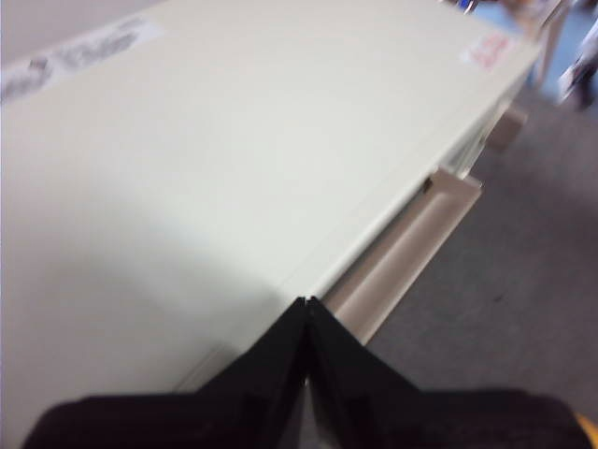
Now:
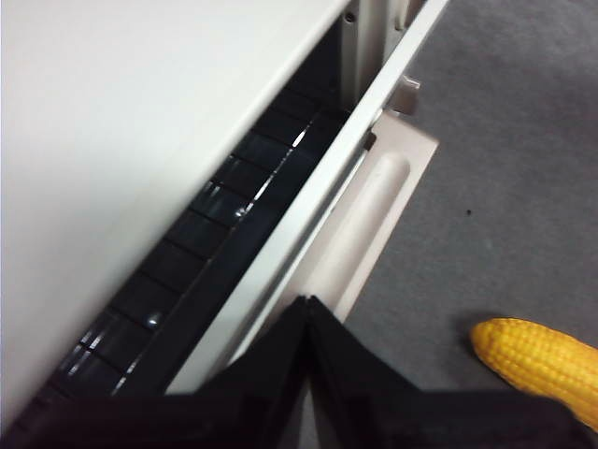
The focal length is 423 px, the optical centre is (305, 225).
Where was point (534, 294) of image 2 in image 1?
[547, 380]
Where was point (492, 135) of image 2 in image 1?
[522, 239]
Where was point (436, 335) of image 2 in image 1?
hidden
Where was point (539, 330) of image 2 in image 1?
hidden
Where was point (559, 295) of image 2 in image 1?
[567, 385]
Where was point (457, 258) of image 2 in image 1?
[485, 336]
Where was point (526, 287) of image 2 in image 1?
[540, 373]
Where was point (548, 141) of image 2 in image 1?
[568, 254]
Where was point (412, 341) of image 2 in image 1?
hidden
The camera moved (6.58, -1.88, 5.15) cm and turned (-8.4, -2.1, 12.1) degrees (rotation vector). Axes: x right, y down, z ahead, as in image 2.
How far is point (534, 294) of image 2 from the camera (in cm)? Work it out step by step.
Same point in image 1: (547, 380)
Lens distortion: small
Without the rotation = (547, 380) rotated by (8.4, 2.1, -12.1) degrees = (580, 262)
Shift in x = 580 − 534 = 46 px
Pixels from centre = 580 − 305 = 275 px
Depth = (focal length × move right − pixels from centre × move ahead) ÷ shift = (423 × 6.58 − 275 × 5.15) ÷ 46 = (2783.34 − 1416.25) ÷ 46 = 1367.09 ÷ 46 = 29.7 cm
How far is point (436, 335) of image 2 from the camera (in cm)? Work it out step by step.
Same point in image 1: hidden, so can't triangulate
Depth by eye ≈ 29.5 cm
